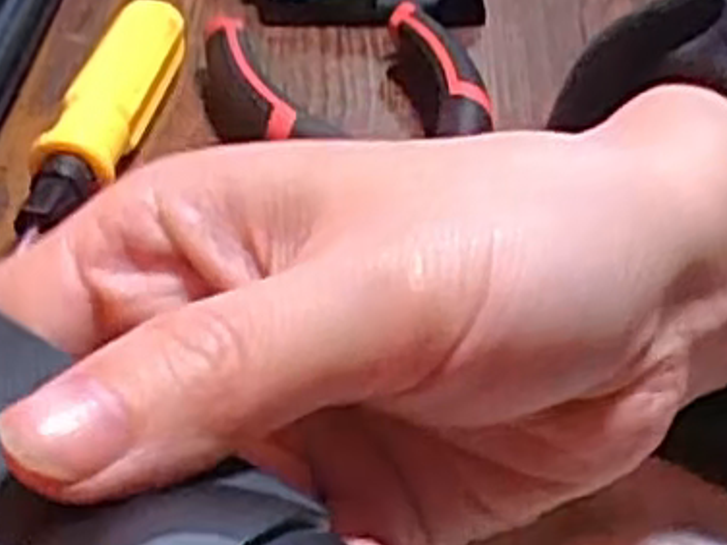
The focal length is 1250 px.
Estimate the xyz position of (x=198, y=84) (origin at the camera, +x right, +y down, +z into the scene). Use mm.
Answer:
(-47, -53, 360)

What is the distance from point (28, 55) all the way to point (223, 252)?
0.194m

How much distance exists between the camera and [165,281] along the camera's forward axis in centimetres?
17.4

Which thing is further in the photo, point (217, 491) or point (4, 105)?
point (4, 105)

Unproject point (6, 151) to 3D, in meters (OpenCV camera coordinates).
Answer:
(-0.089, -0.030, 0.313)

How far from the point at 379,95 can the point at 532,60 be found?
5.9 cm

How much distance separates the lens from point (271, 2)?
15.22 inches

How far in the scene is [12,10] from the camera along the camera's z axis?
35.2 centimetres

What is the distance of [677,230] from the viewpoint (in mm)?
185

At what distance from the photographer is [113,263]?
17.4cm

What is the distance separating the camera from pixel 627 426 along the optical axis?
188 millimetres

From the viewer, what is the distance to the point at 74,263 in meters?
0.174

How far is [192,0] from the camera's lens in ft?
1.321

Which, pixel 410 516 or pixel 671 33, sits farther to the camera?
pixel 671 33

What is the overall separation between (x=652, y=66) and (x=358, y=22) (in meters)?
0.177

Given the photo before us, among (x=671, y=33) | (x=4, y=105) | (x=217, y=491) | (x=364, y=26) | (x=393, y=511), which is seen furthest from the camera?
(x=364, y=26)

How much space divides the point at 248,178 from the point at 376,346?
38 millimetres

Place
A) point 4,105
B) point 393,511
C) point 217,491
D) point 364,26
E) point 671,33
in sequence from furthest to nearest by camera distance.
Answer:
point 364,26
point 4,105
point 671,33
point 393,511
point 217,491

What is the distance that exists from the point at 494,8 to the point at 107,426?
0.987 feet

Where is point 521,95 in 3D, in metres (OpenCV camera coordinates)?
(0.046, -0.052, 0.378)

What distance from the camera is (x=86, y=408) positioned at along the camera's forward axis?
13.5cm
